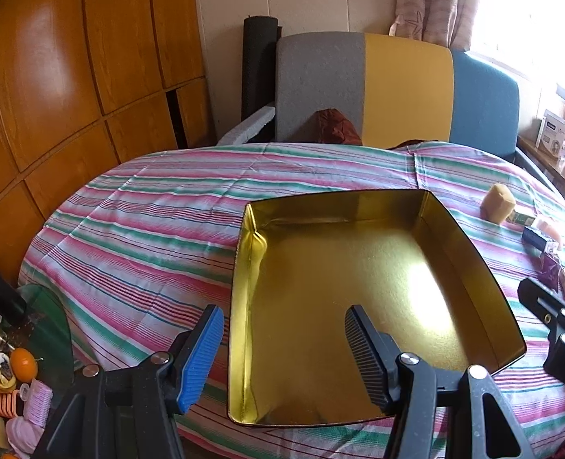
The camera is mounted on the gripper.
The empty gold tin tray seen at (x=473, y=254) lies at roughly 232 millimeters from the camera.
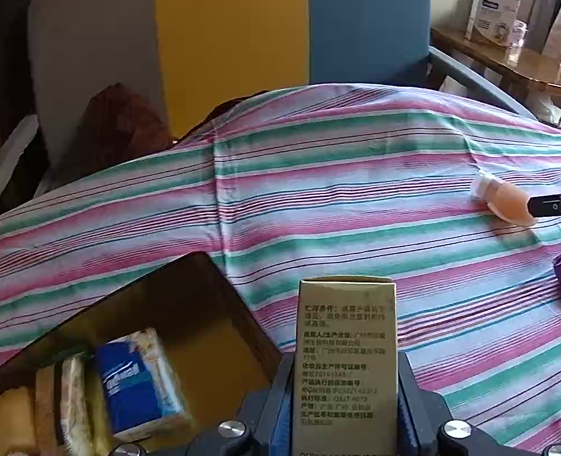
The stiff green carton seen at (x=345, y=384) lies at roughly 91 millimeters from the camera.
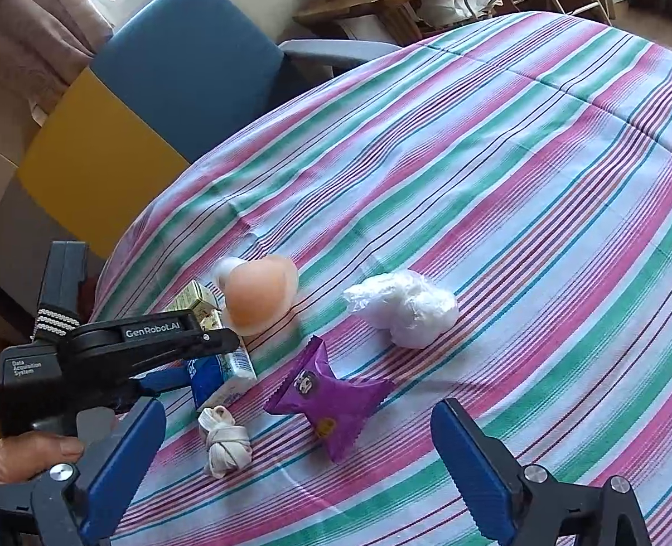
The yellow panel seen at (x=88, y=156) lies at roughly 683 millimeters from the camera.
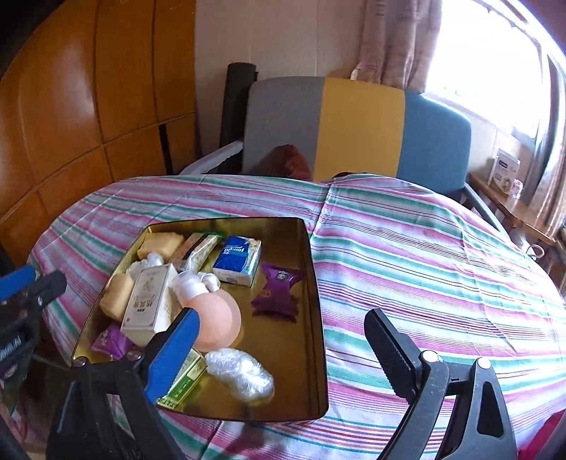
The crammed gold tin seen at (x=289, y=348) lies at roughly 225 millimeters from the camera.
